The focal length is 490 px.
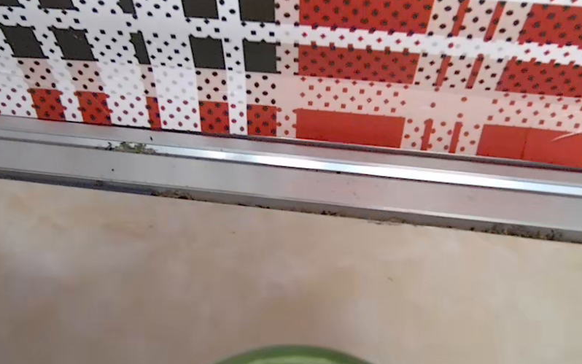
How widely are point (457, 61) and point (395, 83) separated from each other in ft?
0.118

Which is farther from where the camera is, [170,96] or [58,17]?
[170,96]

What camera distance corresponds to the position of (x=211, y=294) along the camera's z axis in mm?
234

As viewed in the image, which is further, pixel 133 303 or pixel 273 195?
pixel 273 195

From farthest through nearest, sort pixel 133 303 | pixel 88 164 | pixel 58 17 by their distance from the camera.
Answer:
pixel 88 164
pixel 58 17
pixel 133 303

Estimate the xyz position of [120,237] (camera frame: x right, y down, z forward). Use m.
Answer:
(-0.087, 0.027, 0.251)

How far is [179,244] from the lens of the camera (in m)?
0.249

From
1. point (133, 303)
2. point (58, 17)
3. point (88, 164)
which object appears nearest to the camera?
point (133, 303)

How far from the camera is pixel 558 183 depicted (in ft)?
0.972

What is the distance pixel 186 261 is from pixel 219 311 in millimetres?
31

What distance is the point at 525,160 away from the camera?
317mm

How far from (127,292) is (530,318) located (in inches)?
7.49

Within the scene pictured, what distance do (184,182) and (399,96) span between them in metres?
0.137

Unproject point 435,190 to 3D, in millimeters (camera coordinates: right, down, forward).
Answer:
(85, 5, 289)

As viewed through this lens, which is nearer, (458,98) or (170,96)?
(458,98)

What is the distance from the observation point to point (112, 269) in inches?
9.48

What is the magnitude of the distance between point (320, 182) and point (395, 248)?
2.55 inches

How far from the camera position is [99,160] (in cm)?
30.4

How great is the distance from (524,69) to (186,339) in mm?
222

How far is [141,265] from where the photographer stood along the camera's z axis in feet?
0.795

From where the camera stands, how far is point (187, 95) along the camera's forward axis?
0.312 metres

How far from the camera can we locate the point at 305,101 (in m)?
0.305

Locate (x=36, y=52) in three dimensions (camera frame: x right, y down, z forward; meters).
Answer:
(-0.153, -0.072, 0.297)
